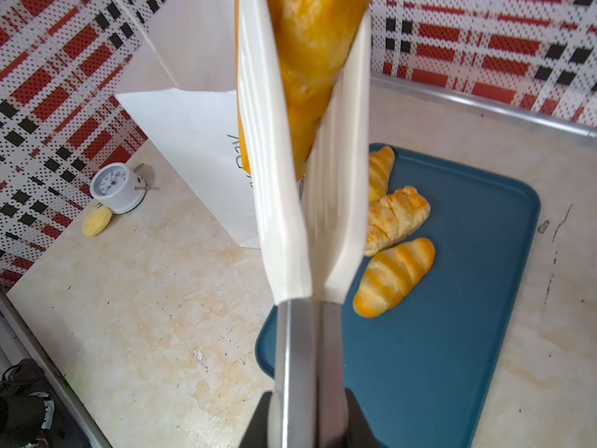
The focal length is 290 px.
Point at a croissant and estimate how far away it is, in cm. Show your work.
Location: (400, 265)
Endpoints: (357, 313), (423, 238)
Size in the image = √((423 - 357)² + (313 - 238)²) = 100 px
Physical size ≈ 12.7 cm
Distance = focal length × physical size / size in the image = 290 × 12.7 / 100 = 36.8 cm
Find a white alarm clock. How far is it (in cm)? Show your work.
Location: (118, 187)
Endpoints: (98, 171), (138, 204)
Size in the image = √((138 - 98)² + (204 - 171)²) = 52 px
Physical size ≈ 9.9 cm
Distance = focal length × physical size / size in the image = 290 × 9.9 / 52 = 55.2 cm
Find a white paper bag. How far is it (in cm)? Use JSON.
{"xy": [174, 94], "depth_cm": 21.8}
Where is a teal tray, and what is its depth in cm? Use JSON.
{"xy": [420, 355], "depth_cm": 34.8}
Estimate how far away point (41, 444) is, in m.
0.400
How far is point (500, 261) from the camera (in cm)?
37.1
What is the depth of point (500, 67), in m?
0.467
